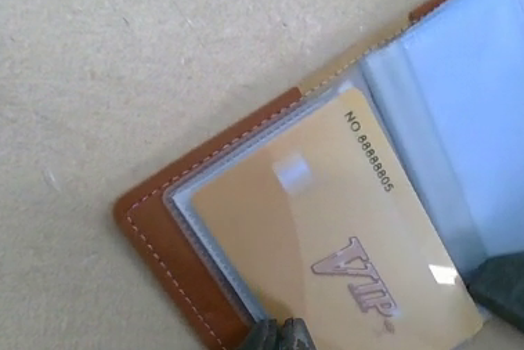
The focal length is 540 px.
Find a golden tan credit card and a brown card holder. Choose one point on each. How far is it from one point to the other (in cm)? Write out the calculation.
Golden tan credit card: pixel (318, 219), depth ≈ 14.6 cm
Brown card holder: pixel (152, 228), depth ≈ 13.6 cm
Difference across the image ≈ 4.2 cm
Depth difference = 14.6 − 13.6 = 1.0 cm
Total distance = √(difference across the image² + depth difference²) = √(4.2² + 1.0²) = 4.3 cm
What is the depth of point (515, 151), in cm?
17.3
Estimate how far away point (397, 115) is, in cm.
15.2
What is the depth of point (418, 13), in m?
0.171
